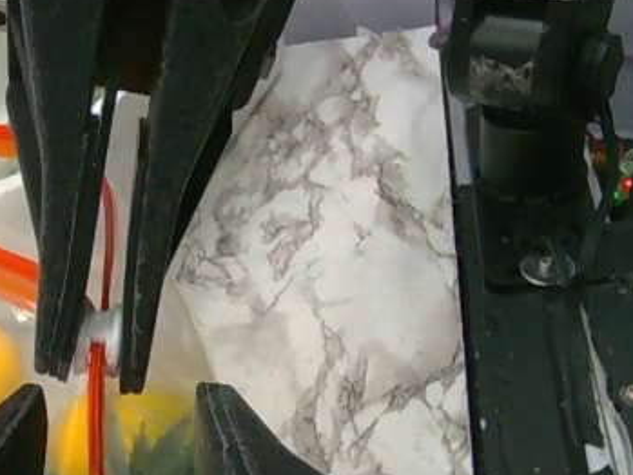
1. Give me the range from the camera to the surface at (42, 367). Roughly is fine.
15 centimetres
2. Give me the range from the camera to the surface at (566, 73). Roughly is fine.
47 centimetres
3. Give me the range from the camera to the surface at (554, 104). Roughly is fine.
47 centimetres
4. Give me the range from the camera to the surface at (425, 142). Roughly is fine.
63 centimetres
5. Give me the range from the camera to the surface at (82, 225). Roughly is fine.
14 centimetres
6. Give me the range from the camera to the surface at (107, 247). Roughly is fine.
16 centimetres
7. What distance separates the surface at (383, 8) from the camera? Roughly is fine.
82 centimetres
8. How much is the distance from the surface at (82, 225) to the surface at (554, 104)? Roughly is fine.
38 centimetres
